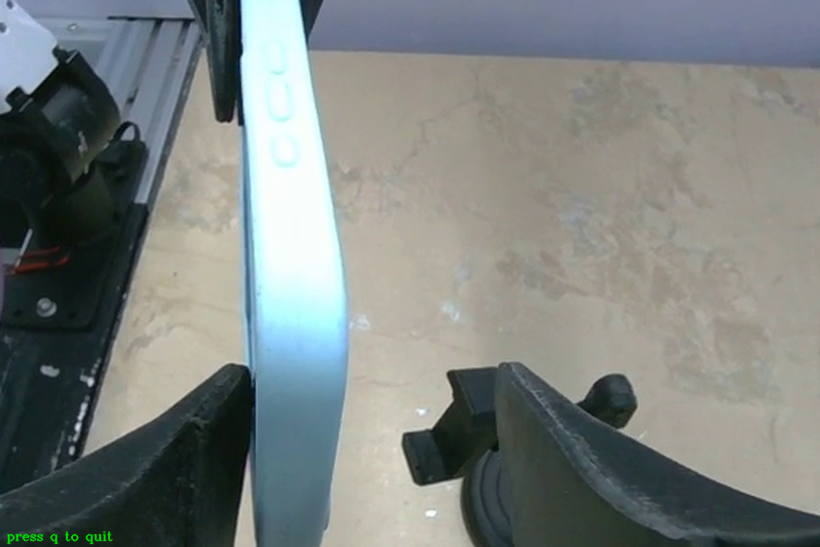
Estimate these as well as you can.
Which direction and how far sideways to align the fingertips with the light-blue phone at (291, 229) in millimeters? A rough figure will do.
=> 11 left
